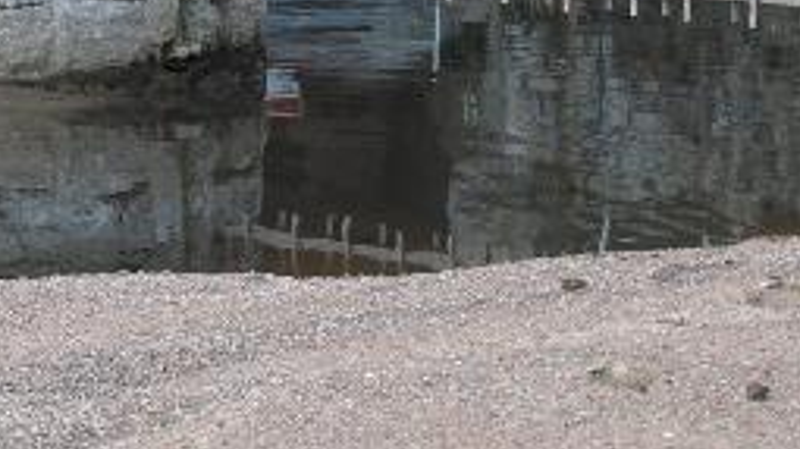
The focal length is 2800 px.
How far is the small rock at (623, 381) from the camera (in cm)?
555.1
